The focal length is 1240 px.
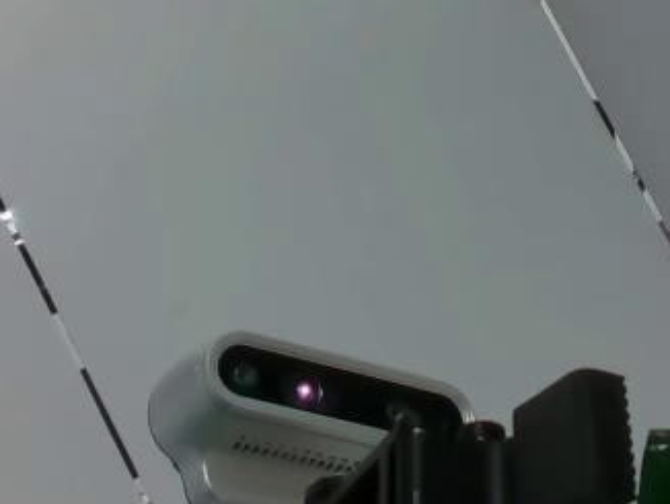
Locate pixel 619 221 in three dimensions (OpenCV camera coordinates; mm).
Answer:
(203, -22, 883)

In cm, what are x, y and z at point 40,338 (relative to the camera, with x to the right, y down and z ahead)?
(-18.5, 5.4, 79.6)

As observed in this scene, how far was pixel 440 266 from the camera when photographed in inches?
33.66

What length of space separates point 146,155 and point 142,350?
0.423ft

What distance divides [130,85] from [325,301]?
19.5 cm

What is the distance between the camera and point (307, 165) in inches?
33.38

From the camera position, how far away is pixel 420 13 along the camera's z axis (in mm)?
879

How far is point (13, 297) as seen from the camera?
796mm

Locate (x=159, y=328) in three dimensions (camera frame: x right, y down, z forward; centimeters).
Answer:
(-11.4, 4.9, 81.4)

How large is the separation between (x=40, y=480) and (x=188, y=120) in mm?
249

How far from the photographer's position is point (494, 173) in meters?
0.872

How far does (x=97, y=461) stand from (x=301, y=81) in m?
0.285

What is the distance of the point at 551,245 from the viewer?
872 mm

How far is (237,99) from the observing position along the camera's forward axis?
846 mm

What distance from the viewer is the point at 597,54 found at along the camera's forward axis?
86.1cm

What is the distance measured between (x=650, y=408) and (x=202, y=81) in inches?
15.13

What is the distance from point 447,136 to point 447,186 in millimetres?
35

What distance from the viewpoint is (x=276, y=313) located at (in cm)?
82.9
